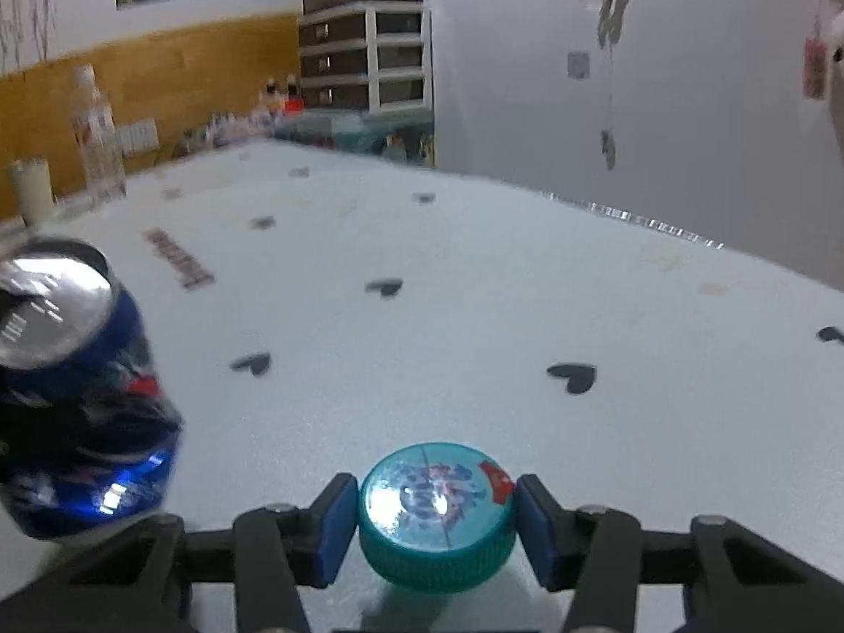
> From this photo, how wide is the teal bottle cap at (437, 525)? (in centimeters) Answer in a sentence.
The real-world width of the teal bottle cap at (437, 525) is close to 3.8 centimeters.
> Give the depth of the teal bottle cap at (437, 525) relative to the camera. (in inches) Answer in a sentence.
Looking through the camera, the teal bottle cap at (437, 525) is about 4.8 inches away.
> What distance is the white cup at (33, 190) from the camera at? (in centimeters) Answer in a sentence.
The white cup at (33, 190) is at a depth of 66.2 centimeters.
